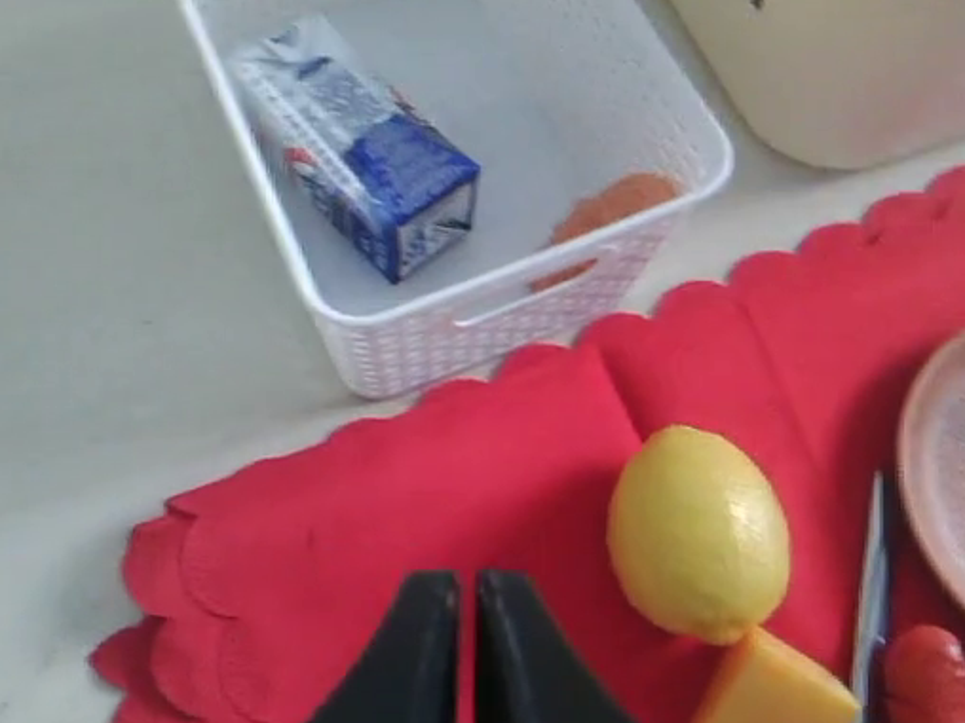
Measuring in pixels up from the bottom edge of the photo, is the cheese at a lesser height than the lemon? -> yes
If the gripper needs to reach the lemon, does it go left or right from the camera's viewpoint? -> right
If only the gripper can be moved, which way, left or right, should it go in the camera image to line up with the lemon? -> right
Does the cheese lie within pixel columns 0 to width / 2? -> no
